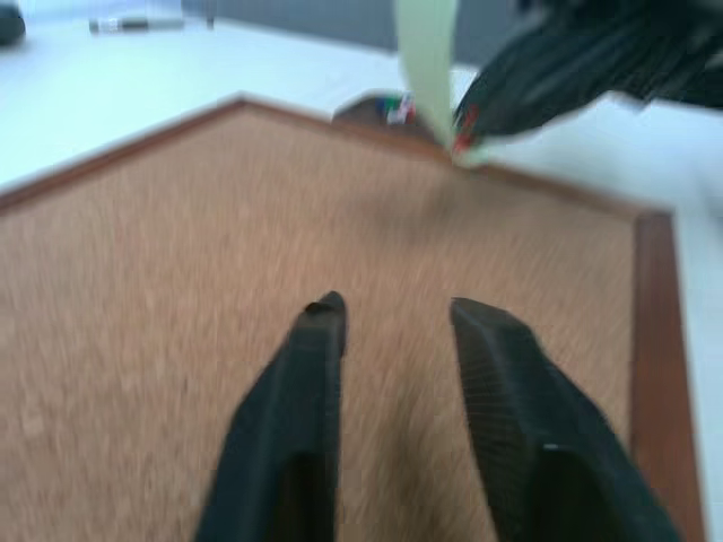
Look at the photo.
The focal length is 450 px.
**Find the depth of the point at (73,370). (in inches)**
5.3

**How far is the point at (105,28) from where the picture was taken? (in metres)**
0.542

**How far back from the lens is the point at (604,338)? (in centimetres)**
16.6

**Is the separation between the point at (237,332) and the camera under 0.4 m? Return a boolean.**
True

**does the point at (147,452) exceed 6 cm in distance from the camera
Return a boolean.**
True

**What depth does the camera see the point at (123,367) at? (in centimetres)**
13.8

